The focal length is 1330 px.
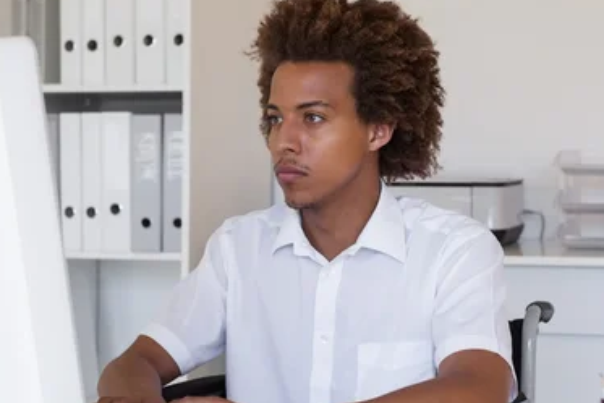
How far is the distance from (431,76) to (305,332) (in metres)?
0.49

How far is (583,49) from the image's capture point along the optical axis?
342cm

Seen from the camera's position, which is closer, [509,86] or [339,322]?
[339,322]

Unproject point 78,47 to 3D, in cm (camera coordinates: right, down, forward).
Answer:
(-54, -37, 325)

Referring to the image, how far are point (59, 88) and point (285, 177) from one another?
126cm

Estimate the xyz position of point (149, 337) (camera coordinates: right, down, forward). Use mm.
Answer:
(-255, 228, 2231)

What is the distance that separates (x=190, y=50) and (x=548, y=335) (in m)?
1.05

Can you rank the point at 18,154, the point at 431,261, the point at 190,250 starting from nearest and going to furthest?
the point at 18,154 < the point at 431,261 < the point at 190,250

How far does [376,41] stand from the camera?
2195mm

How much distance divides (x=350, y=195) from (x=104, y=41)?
1.23 meters

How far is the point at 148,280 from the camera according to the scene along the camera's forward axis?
3683mm

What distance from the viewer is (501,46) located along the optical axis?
346 centimetres

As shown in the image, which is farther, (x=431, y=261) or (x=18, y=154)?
(x=431, y=261)

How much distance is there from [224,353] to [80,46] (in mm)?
1177

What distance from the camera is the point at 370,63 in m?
2.21

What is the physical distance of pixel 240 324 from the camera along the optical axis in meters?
2.27

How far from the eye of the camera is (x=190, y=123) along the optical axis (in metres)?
3.08

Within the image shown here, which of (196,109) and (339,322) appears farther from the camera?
(196,109)

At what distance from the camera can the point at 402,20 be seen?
2.26 meters

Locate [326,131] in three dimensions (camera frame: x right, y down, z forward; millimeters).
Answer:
(39, -113, 2167)

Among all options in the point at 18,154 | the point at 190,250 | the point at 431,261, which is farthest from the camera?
the point at 190,250

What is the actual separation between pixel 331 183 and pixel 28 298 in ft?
3.10

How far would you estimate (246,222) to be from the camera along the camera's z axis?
7.62ft
